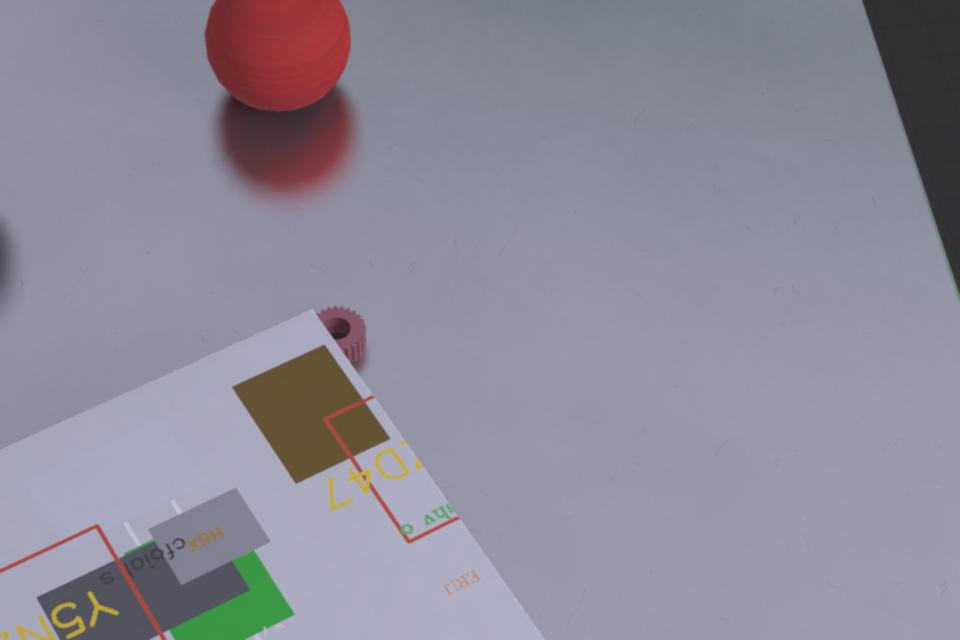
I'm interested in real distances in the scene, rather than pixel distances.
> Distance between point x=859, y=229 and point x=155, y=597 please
36.4 centimetres
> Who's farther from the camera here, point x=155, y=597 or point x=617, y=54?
Point x=617, y=54
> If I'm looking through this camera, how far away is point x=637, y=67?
109.3 centimetres
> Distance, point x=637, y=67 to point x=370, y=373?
21.2 centimetres
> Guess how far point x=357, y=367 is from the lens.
98.5 centimetres
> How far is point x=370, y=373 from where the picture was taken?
98.3 centimetres
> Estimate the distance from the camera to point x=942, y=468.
95.7 centimetres
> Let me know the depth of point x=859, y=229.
103.4 centimetres
